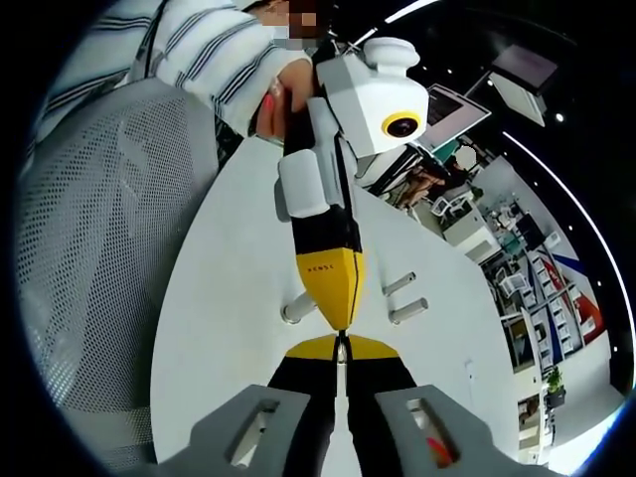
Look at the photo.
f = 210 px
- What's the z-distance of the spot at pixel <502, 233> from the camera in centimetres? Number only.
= 315.6
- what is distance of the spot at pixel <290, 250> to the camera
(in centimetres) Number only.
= 28.0
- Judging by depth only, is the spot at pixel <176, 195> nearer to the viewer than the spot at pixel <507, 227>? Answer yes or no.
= yes
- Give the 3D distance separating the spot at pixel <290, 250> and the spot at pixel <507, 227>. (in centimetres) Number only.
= 471.2
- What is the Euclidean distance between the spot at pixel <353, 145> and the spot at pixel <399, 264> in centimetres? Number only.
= 32.8
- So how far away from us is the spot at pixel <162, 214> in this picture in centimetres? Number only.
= 18.4
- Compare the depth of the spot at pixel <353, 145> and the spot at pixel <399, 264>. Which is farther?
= spot at pixel <399, 264>
